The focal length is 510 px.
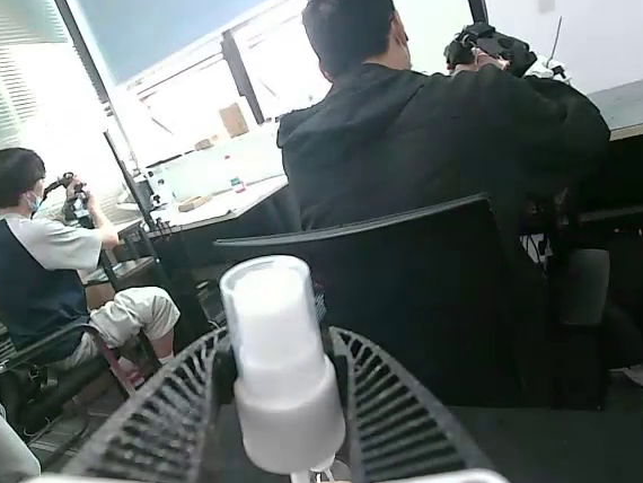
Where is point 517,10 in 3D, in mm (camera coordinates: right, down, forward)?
(596, -704, 1585)

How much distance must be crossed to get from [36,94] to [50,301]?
5.019ft

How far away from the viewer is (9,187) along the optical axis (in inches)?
66.38

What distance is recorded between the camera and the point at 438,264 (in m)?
0.630

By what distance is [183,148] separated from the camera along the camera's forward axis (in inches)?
106.68

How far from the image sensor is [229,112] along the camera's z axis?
2449 mm

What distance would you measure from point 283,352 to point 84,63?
307.5 centimetres

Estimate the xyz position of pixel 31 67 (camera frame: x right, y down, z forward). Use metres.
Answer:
(-1.529, -0.918, 2.670)

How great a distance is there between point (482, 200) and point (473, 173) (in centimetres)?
16.5

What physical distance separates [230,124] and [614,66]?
1.619 meters

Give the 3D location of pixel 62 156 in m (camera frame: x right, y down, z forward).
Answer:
(-1.407, -0.463, 2.759)

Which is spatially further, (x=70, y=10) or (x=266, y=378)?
(x=70, y=10)

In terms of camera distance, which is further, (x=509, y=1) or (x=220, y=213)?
(x=220, y=213)

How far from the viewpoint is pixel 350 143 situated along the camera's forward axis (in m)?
0.781

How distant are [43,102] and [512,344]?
2805 mm

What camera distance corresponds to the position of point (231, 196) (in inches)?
88.28

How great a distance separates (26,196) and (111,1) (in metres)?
1.249

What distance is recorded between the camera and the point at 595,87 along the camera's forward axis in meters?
1.576

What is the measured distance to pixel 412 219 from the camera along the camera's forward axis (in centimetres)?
59.7

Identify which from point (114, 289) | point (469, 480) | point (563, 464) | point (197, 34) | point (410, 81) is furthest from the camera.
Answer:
point (197, 34)

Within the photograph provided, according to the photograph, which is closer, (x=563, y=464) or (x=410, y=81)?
(x=563, y=464)

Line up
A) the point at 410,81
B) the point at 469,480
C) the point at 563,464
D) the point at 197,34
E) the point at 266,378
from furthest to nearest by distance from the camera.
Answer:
the point at 197,34, the point at 410,81, the point at 563,464, the point at 266,378, the point at 469,480

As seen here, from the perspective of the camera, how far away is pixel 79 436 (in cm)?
204.3
